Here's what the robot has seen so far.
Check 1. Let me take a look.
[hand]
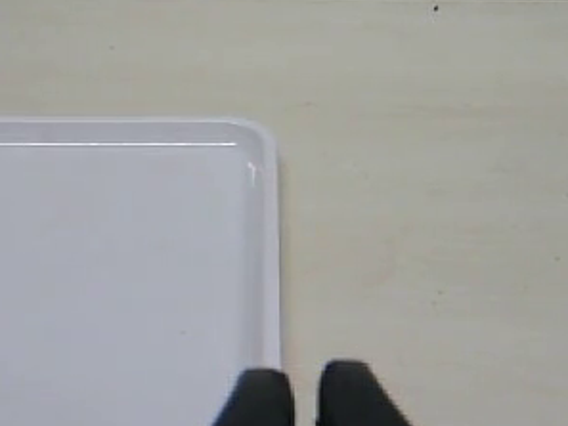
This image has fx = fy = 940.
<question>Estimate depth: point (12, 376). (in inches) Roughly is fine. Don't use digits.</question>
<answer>Fifteen inches.</answer>
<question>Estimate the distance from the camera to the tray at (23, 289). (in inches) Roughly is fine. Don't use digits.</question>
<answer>Seventeen inches.</answer>
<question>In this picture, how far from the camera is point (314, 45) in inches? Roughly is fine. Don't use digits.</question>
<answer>Twenty-seven inches.</answer>
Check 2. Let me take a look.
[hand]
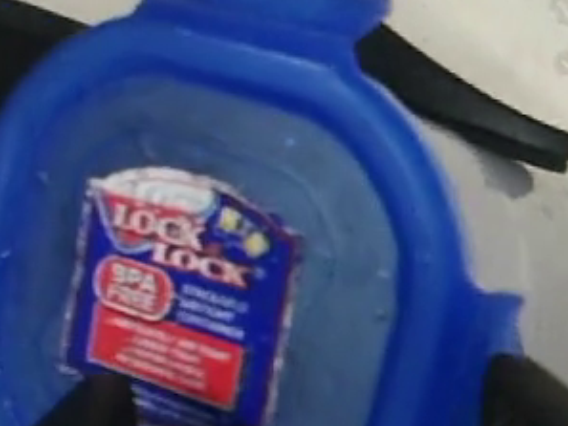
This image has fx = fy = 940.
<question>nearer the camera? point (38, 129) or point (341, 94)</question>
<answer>Point (341, 94).</answer>
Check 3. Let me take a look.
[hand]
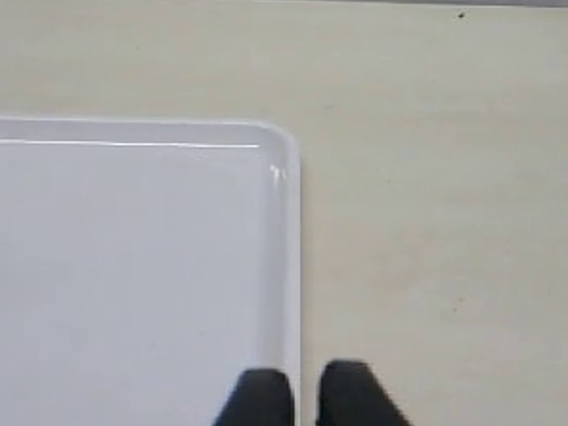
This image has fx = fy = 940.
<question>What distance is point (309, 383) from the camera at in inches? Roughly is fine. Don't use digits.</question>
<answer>Fifteen inches.</answer>
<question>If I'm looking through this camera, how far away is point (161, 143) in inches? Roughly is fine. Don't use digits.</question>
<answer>Twenty inches.</answer>
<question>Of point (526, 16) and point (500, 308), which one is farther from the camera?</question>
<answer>Point (526, 16).</answer>
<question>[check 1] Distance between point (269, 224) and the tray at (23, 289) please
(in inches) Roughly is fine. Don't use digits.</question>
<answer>Five inches.</answer>
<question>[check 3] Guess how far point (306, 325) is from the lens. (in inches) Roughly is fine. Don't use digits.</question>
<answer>Sixteen inches.</answer>
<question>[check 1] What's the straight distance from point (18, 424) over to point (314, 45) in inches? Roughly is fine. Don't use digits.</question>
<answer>Fifteen inches.</answer>
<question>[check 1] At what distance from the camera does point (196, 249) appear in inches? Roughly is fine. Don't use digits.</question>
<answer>Eighteen inches.</answer>
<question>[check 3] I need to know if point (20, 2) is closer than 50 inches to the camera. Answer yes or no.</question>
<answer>Yes.</answer>
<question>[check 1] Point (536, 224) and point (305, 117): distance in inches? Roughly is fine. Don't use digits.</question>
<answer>Six inches.</answer>
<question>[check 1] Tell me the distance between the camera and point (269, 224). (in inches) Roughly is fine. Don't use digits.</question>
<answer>Nineteen inches.</answer>
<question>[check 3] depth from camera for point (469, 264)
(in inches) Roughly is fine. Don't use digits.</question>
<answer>Seventeen inches.</answer>
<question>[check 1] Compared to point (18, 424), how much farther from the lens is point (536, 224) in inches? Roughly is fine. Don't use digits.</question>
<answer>Five inches.</answer>
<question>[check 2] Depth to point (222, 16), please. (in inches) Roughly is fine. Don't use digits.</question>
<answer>Five inches.</answer>
